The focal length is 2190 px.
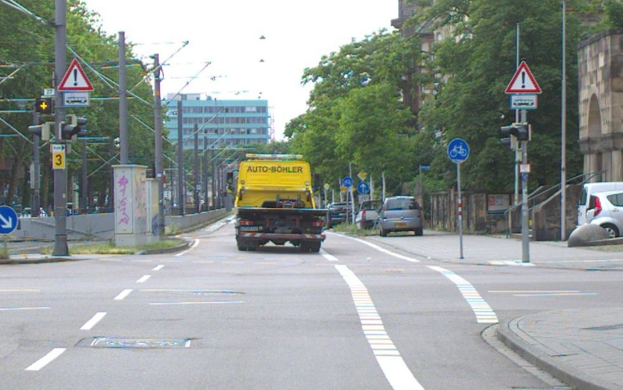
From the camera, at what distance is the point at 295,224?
59.6m

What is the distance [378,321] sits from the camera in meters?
26.3

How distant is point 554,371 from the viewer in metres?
20.2

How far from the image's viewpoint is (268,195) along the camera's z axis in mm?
66444

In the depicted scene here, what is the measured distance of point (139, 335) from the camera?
77.2 feet

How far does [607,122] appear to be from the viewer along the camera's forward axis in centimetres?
7714

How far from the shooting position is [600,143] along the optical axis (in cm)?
7848

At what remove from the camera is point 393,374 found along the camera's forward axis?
19.4 meters

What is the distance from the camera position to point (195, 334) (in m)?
23.7
